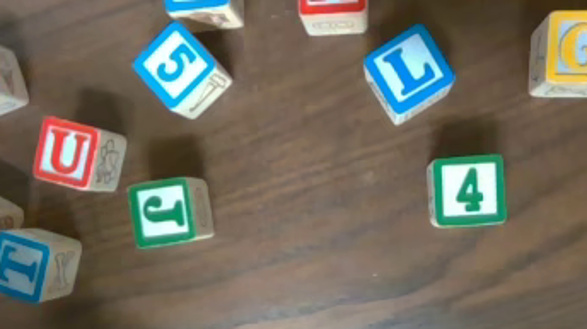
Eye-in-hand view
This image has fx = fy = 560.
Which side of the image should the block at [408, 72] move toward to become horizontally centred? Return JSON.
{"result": "left"}
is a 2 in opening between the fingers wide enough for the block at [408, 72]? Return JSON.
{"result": true}
